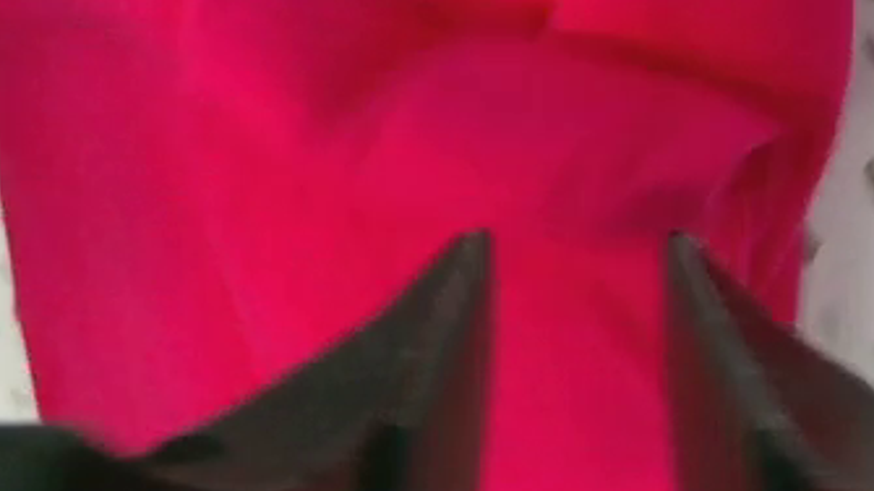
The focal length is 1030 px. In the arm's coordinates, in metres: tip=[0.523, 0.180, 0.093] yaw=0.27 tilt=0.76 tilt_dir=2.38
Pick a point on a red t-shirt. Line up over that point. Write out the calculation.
Red t-shirt: pixel (251, 90)
Going straight down, the gripper lands at: (699, 163)
Gap right in the image ≈ -0.103 m
Gap up in the image ≈ 0.007 m
Image right, in the arm's axes = (cos(yaw), sin(yaw)) = (cos(0.27), sin(0.27)) = (0.964, 0.267)
Image up, in the arm's axes = (-sin(yaw), cos(yaw)) = (-0.267, 0.964)
Move = gap right × image right + gap up × image up = -0.103 × (0.964, 0.267) + 0.007 × (-0.267, 0.964) = (-0.101, -0.021) m
Goal = tip + move = (0.523, 0.180) + (-0.101, -0.021) = (0.422, 0.159) m
Length of the move = √((-0.101)² + (-0.021)²) = 0.103 m
Lined up before the move (within 0.02 m)? 0.103 ≥ 0.02, so no
